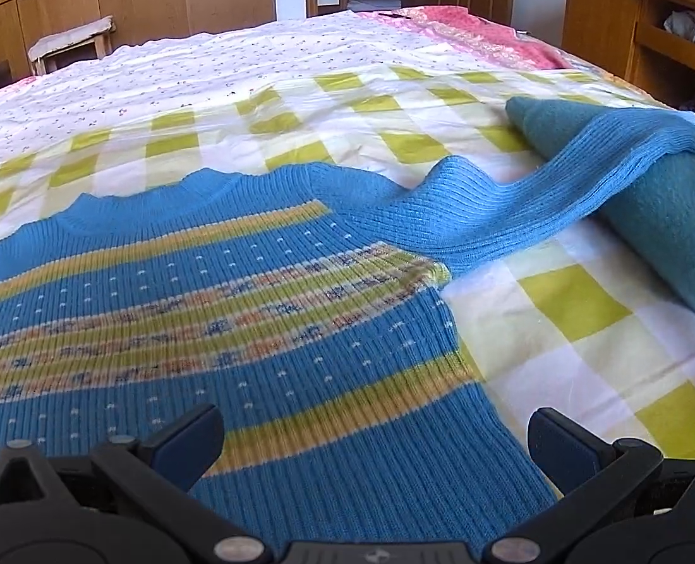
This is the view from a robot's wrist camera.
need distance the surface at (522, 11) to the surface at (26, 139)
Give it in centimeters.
~235.6 cm

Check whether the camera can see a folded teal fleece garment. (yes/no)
yes

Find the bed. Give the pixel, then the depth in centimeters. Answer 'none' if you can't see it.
(260, 71), 68.3 cm

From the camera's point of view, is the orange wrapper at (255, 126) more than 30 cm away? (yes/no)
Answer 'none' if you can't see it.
none

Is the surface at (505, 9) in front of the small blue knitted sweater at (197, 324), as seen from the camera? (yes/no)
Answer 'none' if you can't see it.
no

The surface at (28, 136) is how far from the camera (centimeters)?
~57.8 cm

